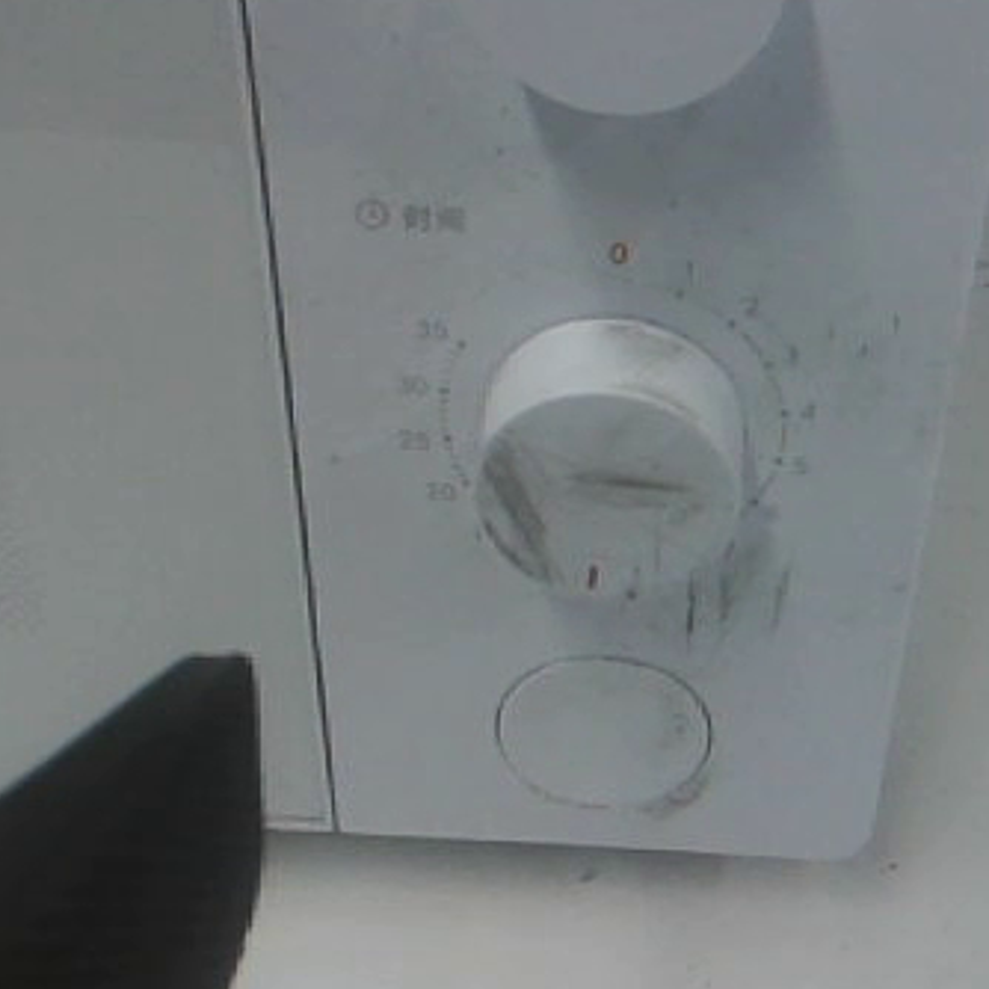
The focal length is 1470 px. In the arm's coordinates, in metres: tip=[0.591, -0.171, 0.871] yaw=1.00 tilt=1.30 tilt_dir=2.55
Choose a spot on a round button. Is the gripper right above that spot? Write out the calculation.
Round button: pixel (602, 732)
Spot straight below the gripper: below the picture
Offset right in the picture: about -0.004 m
Offset up in the picture: about 0.083 m
Picture right, in the arm's axes = (cos(yaw), sin(yaw)) = (cos(1.00), sin(1.00)) = (0.540, 0.841)
Picture up, in the arm's axes = (-sin(yaw), cos(yaw)) = (-0.841, 0.540)
Move = offset right * picture right + offset up * picture up = -0.004 * (0.540, 0.841) + 0.083 * (-0.841, 0.540) = (-0.072, 0.041) m
Target = tip + move = (0.591, -0.171) + (-0.072, 0.041) = (0.519, -0.130) m
Distance to move = sqrt((-0.072)^2 + 0.041^2) = 0.083 m
Lined up (within 0.02 m)? 0.083 >= 0.02, so no
